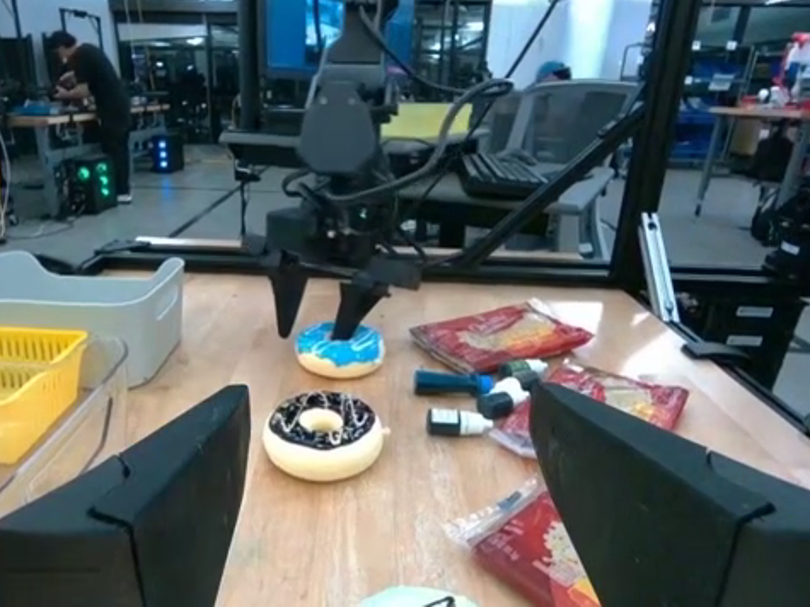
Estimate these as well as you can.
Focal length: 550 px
<question>Is the pale grey bin at [133, 317] closer to the image's left edge than to its right edge?</question>
<answer>yes</answer>
<question>Is the strip of image to the left of the pale grey bin at [133, 317] wider than the strip to its right?</question>
<answer>no</answer>
